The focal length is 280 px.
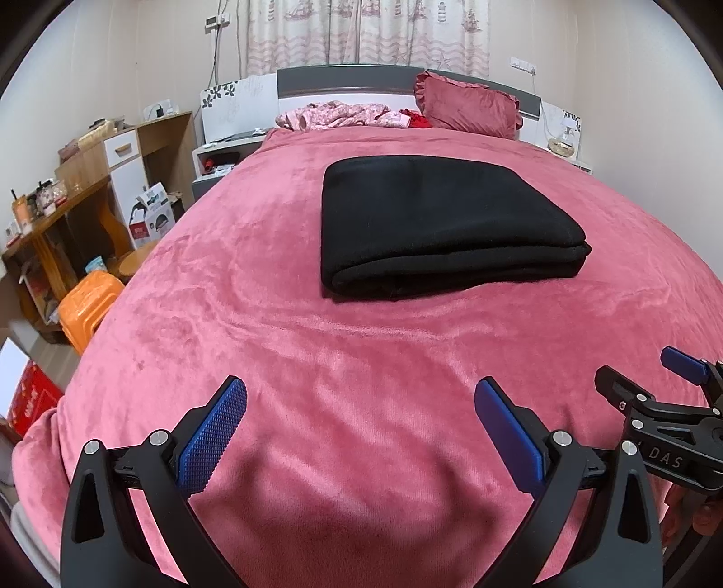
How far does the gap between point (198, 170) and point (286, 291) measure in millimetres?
1639

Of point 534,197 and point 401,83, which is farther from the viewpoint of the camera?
point 401,83

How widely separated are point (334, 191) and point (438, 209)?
11.8 centimetres

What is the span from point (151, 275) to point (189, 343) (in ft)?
0.528

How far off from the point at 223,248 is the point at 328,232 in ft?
0.513

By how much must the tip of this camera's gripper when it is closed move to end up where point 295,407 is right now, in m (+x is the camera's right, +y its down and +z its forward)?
(-0.041, 0.031, 0.032)

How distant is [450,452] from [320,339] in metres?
0.121

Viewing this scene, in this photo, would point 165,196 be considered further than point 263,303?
Yes

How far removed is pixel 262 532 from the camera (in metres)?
0.103

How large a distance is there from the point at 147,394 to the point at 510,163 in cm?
97.4

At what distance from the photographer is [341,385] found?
0.577 feet

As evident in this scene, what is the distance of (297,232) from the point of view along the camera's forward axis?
0.325 m

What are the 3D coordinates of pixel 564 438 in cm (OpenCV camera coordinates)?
(6.3, 4.2, 6.2)

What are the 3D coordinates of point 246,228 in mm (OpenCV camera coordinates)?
(-154, -100, 344)

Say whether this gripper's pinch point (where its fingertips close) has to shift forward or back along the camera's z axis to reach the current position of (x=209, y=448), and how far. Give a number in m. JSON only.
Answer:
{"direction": "back", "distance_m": 0.056}

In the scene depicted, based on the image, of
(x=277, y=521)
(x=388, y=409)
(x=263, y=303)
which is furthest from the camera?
(x=263, y=303)

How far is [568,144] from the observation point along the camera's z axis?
138.5 cm

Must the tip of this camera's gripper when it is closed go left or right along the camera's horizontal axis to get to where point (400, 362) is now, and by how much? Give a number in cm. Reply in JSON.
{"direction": "right", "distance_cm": 2.7}

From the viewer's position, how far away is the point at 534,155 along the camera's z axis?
39.60 inches

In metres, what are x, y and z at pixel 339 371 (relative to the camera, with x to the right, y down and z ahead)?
(-0.015, 0.046, 0.184)

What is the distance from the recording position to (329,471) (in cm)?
13.3

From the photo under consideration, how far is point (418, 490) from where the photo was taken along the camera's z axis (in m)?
0.124

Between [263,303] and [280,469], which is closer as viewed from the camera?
[280,469]

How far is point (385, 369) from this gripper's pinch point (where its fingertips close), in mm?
57

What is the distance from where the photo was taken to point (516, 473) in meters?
0.068

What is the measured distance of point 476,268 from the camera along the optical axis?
0.222m

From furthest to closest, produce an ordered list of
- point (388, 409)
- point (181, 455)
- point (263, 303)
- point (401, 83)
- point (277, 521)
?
point (401, 83), point (263, 303), point (388, 409), point (277, 521), point (181, 455)
